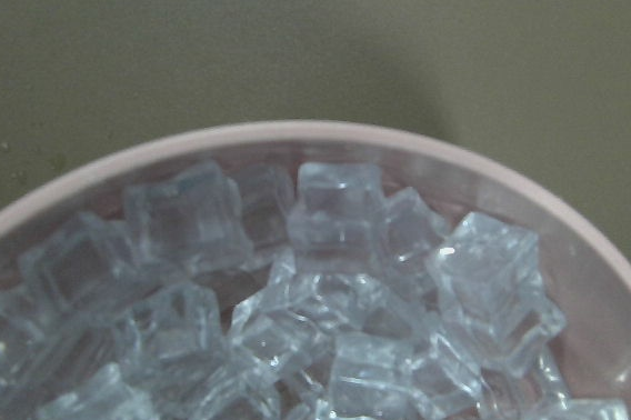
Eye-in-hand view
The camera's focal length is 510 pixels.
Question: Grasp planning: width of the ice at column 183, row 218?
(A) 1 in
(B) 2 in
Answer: (A)

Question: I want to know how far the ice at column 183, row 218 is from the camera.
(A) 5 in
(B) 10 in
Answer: (A)

